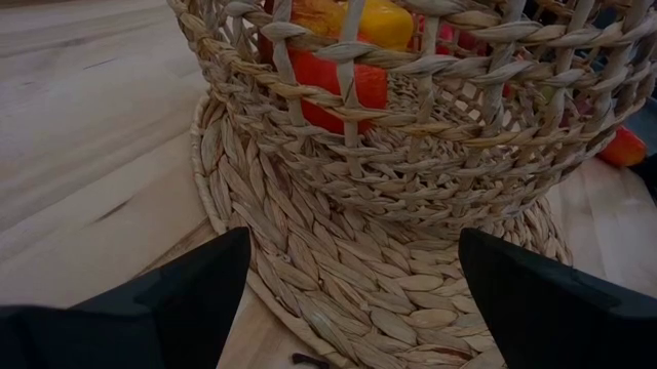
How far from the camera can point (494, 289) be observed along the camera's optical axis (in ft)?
0.289

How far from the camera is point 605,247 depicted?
392mm

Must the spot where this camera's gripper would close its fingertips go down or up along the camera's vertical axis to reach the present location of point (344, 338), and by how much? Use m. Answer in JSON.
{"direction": "down", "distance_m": 0.062}

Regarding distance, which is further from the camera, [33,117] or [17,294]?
[33,117]

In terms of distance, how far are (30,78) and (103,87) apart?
0.039 meters

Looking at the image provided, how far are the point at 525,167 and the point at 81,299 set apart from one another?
8.72 inches

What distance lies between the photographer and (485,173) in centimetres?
16.6

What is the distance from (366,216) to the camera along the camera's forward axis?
238 millimetres

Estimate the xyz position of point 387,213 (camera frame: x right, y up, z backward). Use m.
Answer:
(0.034, -0.016, -0.201)

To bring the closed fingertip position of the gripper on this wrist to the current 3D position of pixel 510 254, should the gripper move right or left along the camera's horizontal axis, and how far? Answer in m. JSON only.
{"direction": "right", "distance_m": 0.035}

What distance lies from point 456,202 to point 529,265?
0.372 ft

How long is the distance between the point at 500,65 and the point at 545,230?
0.270 metres

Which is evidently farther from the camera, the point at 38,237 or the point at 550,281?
the point at 38,237

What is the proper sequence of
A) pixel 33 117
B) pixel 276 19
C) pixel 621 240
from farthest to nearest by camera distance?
pixel 621 240
pixel 33 117
pixel 276 19

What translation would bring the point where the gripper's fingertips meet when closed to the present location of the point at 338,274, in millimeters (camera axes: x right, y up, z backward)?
(-6, -34, -92)

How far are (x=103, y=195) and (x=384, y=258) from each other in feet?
0.568

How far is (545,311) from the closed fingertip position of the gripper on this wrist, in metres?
0.054

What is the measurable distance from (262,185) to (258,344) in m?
0.099

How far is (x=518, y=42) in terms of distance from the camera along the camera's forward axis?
116 mm

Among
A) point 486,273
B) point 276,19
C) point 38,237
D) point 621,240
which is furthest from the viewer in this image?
point 621,240

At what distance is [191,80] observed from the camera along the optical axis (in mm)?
276

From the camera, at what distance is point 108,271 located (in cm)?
16.2

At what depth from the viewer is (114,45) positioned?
0.871ft

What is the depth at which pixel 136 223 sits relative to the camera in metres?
0.182

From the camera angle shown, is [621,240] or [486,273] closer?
[486,273]

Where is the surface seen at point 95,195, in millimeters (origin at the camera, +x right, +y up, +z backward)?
(-131, -4, -183)

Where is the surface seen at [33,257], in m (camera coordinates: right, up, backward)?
(-0.138, -0.033, -0.153)
